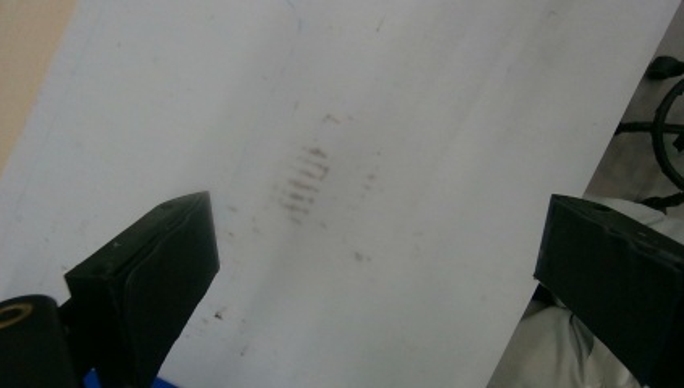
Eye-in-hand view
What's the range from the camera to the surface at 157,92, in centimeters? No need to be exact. 33 centimeters.
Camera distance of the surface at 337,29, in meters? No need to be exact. 0.32 meters.
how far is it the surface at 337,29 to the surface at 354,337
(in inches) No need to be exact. 11 inches.
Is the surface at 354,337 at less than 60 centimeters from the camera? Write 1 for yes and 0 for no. 1
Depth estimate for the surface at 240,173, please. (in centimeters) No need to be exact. 33 centimeters.
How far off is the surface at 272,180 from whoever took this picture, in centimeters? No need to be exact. 33 centimeters.
